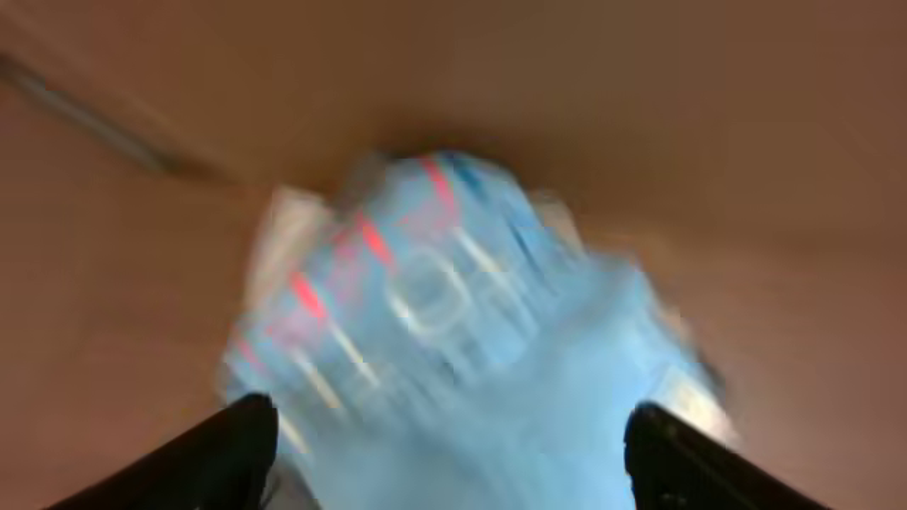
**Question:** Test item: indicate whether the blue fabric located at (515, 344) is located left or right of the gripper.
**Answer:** right

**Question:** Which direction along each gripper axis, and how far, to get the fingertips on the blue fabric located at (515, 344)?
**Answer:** right: 0.036 m, down: 0.094 m, forward: 0.150 m

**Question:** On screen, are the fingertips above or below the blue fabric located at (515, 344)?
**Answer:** below

